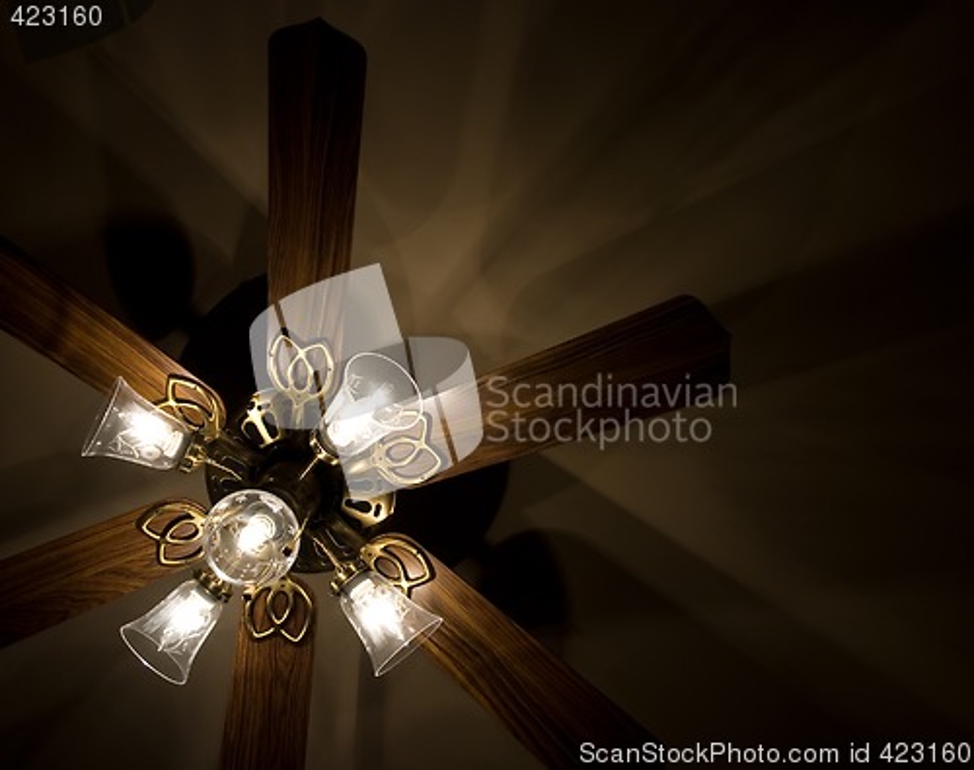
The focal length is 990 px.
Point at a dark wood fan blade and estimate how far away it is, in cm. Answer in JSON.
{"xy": [599, 383], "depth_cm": 117.4}
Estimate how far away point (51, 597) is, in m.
1.278
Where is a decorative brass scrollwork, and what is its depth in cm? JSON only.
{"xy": [300, 369], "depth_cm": 132.9}
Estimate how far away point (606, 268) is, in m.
1.558
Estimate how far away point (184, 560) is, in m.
1.325
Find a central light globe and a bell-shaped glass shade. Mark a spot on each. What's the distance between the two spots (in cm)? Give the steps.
Central light globe: at (250, 537), depth ≈ 127.4 cm
Bell-shaped glass shade: at (137, 431), depth ≈ 127.0 cm
Difference across the image ≈ 19.8 cm
Depth difference = 127.4 - 127.0 = 0.4 cm
Total distance = √(difference across the image² + depth difference²) = √(19.8² + 0.4²) = 19.8 cm
